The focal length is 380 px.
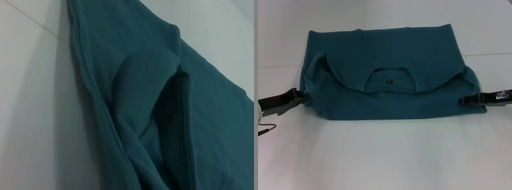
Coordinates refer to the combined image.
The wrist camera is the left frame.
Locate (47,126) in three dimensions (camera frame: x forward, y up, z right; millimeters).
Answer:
(262, -22, -55)

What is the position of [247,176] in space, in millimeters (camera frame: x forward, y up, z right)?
(474, -102, 149)

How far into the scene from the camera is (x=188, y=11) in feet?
2.176

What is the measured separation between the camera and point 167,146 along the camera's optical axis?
348 millimetres

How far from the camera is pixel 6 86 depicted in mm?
252

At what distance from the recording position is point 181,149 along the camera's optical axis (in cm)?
34.6

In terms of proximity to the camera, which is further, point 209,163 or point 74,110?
point 209,163

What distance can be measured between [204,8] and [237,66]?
0.138 metres

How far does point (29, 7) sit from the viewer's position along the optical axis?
317mm

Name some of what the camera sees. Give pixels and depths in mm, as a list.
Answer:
- shirt (173,127): 356 mm

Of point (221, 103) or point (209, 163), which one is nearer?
point (209, 163)

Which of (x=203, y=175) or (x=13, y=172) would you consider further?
(x=203, y=175)

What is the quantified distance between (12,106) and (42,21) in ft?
0.338

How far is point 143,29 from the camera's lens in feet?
1.542

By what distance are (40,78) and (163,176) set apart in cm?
13.6

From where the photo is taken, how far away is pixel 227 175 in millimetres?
429

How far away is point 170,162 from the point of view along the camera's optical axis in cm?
34.1

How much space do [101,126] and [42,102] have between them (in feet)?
0.158
